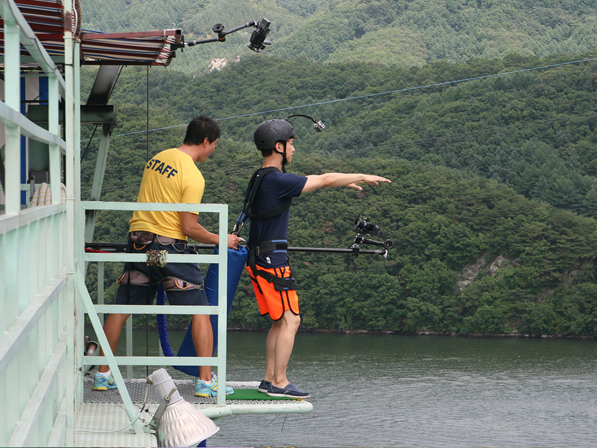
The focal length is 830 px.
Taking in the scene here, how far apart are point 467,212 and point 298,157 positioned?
13.8 meters

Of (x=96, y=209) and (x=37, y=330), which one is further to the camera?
(x=96, y=209)

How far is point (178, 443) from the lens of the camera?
3.25 metres

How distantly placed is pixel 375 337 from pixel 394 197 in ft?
38.8

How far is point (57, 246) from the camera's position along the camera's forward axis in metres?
2.75

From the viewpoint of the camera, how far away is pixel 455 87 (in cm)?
7507

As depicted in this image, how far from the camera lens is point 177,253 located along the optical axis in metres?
3.97

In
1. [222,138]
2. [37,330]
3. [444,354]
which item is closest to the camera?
[37,330]

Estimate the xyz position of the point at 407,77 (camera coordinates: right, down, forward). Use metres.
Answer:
(10.21, -13.78, 78.10)

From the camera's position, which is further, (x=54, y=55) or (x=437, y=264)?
(x=437, y=264)

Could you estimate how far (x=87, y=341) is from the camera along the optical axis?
4.04 m

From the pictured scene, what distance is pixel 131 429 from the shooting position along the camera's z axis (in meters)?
3.65

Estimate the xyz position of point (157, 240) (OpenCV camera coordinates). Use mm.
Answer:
(-665, 76, 3940)

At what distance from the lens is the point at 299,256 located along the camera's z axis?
181ft

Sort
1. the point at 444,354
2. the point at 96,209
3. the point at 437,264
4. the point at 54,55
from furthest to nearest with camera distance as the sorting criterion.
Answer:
the point at 437,264
the point at 444,354
the point at 54,55
the point at 96,209

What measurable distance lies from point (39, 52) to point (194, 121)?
5.82 ft

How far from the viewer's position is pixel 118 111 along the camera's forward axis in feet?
189

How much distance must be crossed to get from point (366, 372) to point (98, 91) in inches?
1498

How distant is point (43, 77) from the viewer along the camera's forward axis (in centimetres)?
664

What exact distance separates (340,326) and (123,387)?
169 feet

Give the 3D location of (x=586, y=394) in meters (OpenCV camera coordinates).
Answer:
(13.33, 7.91, 38.54)

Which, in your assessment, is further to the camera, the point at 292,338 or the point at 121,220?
the point at 121,220

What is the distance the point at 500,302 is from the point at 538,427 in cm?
1997
